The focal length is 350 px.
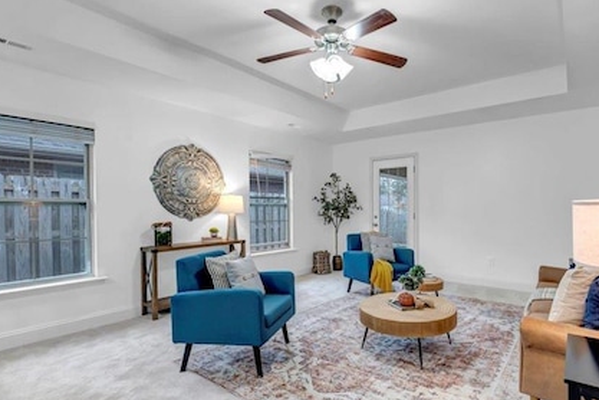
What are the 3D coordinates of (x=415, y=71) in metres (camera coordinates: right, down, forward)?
(1.34, -1.44, 3.88)

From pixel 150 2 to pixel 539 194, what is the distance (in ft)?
15.7

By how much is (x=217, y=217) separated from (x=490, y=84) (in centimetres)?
390

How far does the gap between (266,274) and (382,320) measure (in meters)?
1.16

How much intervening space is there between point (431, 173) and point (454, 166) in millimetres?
377

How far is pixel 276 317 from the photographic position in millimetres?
2748

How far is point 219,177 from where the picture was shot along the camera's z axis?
4977mm

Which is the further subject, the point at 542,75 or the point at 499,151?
the point at 499,151

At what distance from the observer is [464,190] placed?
508 centimetres

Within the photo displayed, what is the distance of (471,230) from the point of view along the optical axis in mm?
5000

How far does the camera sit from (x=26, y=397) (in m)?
2.50

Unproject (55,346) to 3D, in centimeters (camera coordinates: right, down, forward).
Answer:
(-211, 130, 341)

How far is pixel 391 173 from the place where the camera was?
596 centimetres

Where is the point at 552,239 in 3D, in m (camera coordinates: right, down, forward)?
(3.38, 0.53, 4.26)

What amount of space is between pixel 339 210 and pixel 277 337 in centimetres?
343

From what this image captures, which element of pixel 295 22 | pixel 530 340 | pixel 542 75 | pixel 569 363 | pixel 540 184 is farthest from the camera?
pixel 540 184

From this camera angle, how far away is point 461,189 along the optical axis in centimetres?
511

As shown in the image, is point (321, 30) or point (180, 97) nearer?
point (321, 30)

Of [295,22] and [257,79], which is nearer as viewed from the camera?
[295,22]

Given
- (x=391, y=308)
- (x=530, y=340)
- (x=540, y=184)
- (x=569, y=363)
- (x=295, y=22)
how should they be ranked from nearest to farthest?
1. (x=569, y=363)
2. (x=530, y=340)
3. (x=295, y=22)
4. (x=391, y=308)
5. (x=540, y=184)

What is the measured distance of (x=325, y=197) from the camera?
655 centimetres

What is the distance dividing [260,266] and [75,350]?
103 inches

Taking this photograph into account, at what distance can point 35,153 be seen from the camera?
3.73 m
